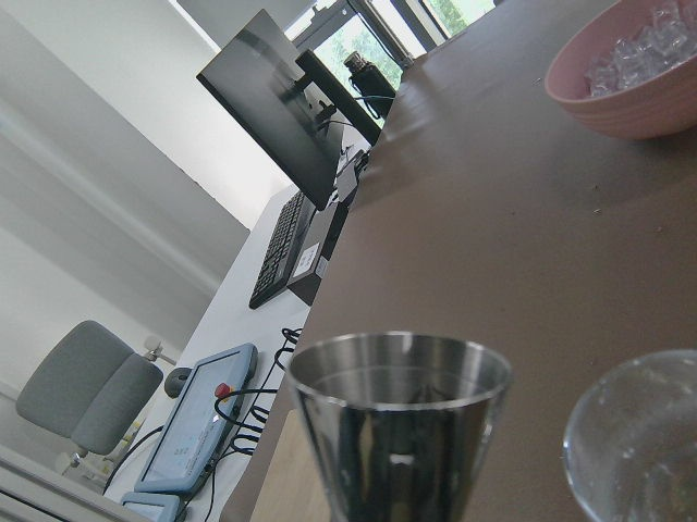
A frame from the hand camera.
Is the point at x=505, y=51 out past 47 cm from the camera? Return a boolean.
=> True
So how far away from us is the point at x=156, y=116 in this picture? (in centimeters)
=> Around 227.5 cm
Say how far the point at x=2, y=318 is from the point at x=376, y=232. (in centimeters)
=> Around 208.6 cm
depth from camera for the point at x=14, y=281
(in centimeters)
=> Around 227.2 cm
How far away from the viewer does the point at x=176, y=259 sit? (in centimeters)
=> Around 248.8 cm
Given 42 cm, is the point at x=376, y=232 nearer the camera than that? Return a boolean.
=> False
